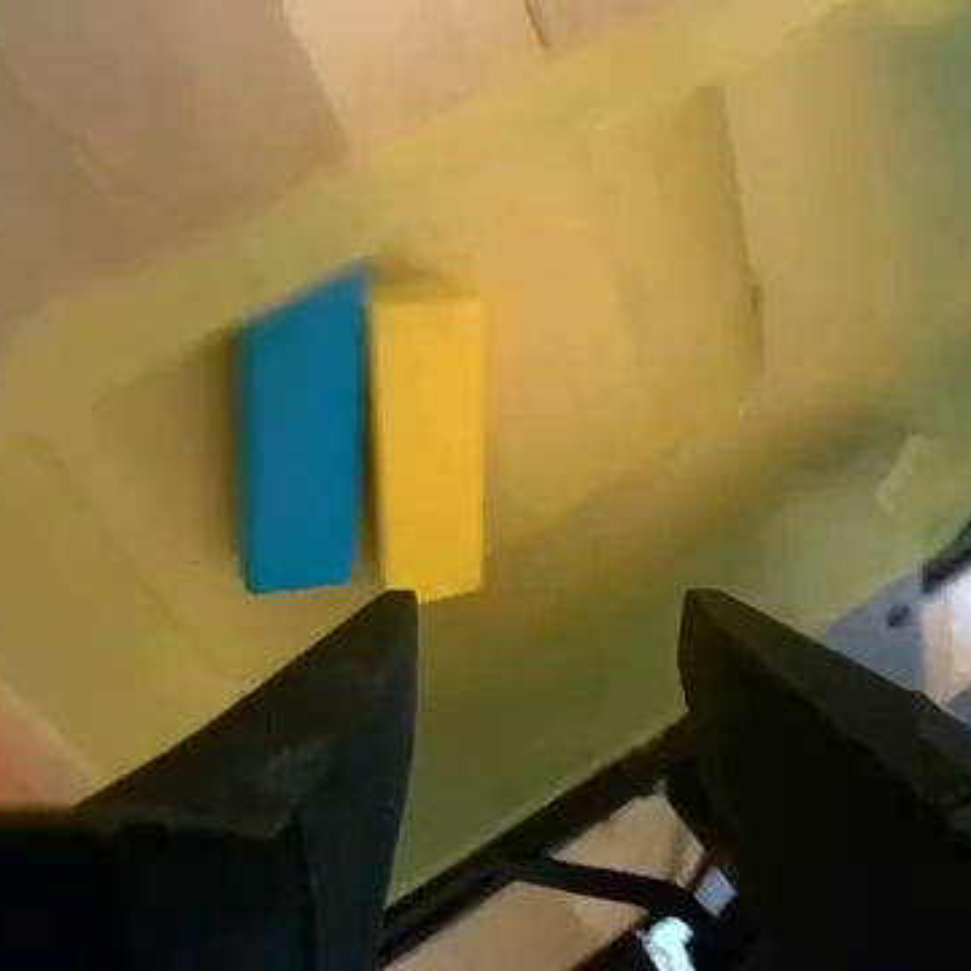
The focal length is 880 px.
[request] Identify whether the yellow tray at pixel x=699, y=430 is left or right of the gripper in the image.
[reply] right
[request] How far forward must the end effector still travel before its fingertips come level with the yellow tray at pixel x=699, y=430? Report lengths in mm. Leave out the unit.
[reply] 138
